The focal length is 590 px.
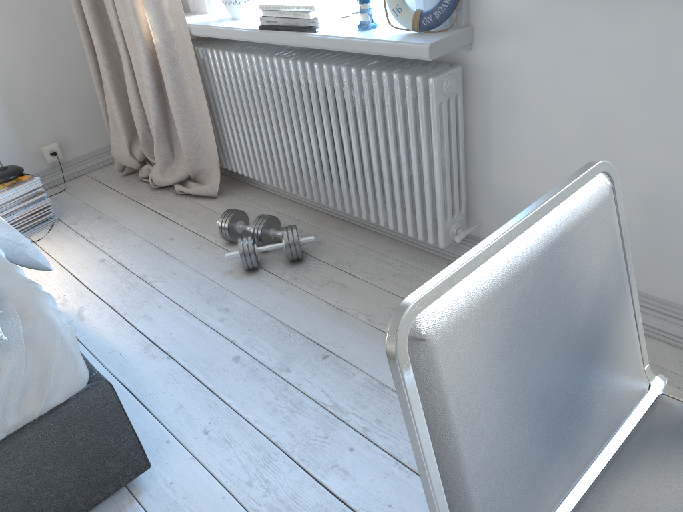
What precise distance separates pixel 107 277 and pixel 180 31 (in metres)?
1.00

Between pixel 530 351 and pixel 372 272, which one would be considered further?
pixel 372 272

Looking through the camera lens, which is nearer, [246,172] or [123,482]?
[123,482]

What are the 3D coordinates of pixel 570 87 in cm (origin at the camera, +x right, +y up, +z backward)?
(57, 45, -147)

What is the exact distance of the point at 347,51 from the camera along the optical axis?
1723 millimetres

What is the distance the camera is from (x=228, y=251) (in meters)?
2.28

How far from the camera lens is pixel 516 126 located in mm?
1640

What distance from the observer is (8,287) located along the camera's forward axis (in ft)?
3.99

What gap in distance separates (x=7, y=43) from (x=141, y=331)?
1.82 meters

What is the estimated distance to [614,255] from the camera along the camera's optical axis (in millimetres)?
752

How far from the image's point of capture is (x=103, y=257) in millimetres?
2384

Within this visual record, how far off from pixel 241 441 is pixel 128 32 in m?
1.84

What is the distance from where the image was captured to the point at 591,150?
59.5 inches

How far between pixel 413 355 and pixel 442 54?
120 cm

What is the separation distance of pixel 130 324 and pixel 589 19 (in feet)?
5.30

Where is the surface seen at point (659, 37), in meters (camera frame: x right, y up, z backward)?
(0.69, 0.49, -1.27)

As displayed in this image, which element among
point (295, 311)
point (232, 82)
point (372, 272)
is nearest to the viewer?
point (295, 311)

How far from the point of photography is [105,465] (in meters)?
1.30

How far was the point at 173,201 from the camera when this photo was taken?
2.75 meters

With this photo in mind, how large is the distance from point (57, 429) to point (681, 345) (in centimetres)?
149

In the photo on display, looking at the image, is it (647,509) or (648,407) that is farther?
(648,407)

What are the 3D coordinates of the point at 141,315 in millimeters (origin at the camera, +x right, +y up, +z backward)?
(-680, -163, -2007)

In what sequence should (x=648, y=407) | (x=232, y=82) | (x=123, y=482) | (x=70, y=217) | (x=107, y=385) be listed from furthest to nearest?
(x=70, y=217) > (x=232, y=82) > (x=123, y=482) > (x=107, y=385) > (x=648, y=407)
